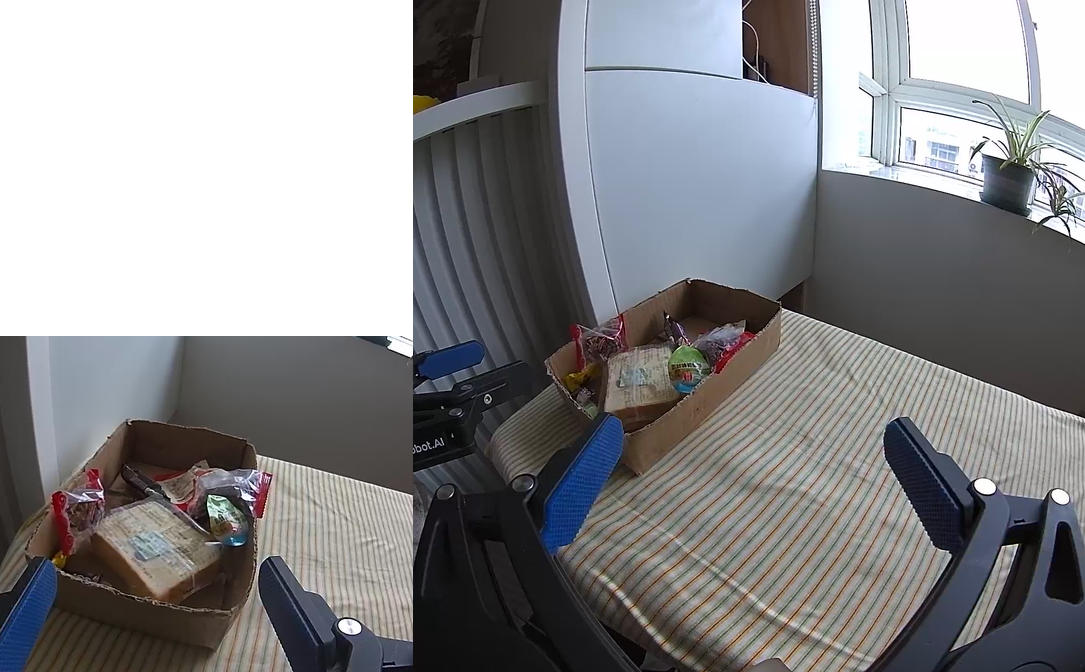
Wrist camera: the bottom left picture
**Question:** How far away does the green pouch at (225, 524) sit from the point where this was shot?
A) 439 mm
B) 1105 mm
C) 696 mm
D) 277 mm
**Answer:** D

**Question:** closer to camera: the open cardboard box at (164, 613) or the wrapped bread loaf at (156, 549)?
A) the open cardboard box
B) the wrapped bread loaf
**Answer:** A

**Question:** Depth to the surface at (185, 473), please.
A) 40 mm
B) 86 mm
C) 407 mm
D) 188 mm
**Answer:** C

